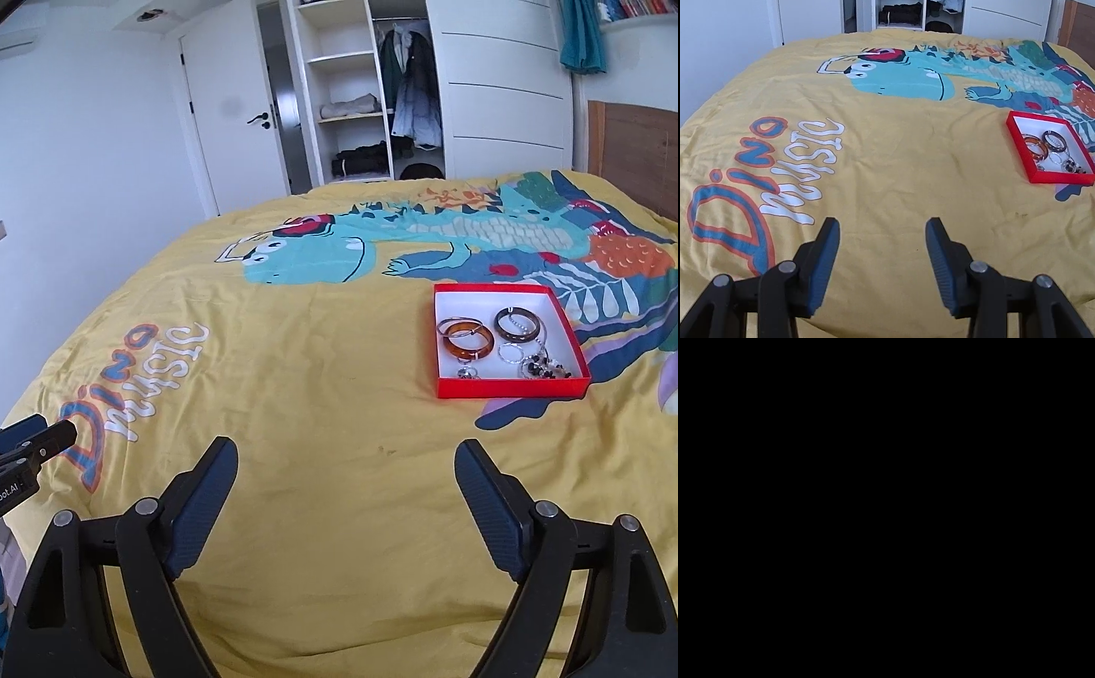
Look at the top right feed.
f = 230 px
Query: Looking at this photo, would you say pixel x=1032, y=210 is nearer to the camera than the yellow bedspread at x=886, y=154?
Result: Yes.
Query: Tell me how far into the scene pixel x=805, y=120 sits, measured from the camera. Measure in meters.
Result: Approx. 0.519 m.
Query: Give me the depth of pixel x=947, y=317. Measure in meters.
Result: Approx. 0.235 m.
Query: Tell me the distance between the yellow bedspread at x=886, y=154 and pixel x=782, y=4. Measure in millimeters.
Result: Approx. 2291 mm.
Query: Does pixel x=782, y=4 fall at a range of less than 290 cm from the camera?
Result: Yes.
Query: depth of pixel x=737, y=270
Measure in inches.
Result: Approx. 9.9 in.
